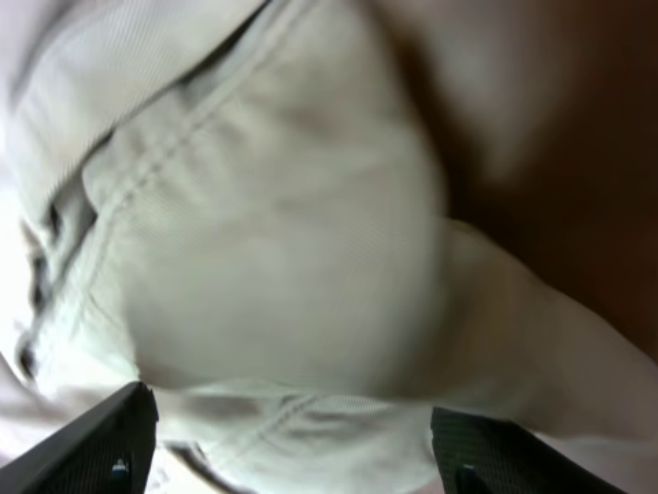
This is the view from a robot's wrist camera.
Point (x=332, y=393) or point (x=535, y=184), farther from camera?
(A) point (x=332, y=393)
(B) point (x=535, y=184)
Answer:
(A) point (x=332, y=393)
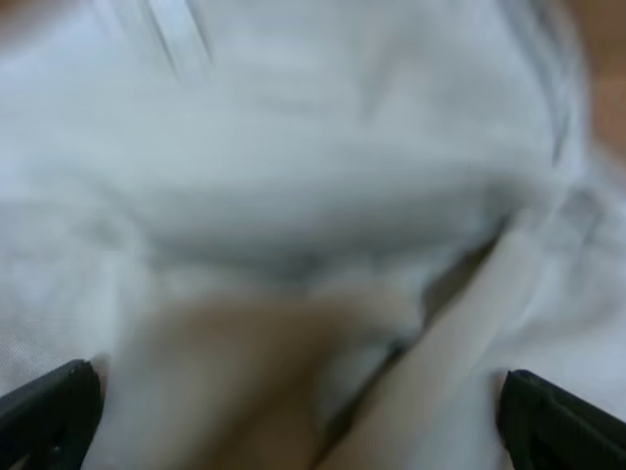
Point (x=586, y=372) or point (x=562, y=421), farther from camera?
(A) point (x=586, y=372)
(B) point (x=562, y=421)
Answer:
(A) point (x=586, y=372)
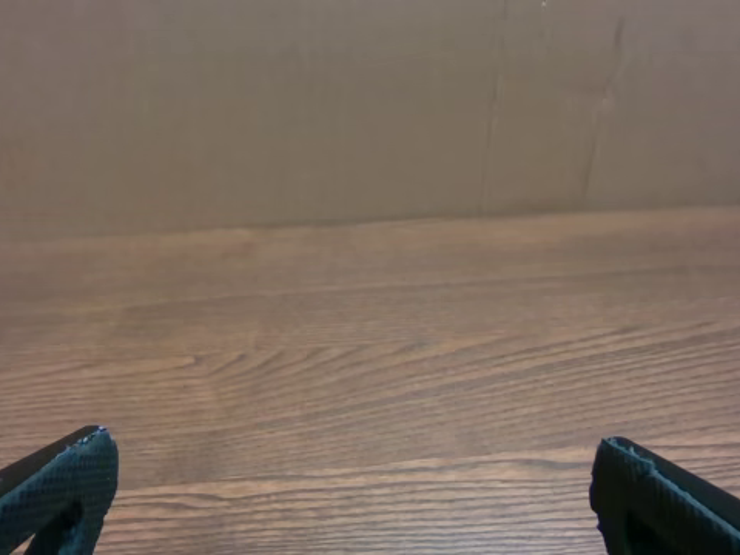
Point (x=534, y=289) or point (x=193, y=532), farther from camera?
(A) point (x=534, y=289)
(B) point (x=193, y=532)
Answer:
(A) point (x=534, y=289)
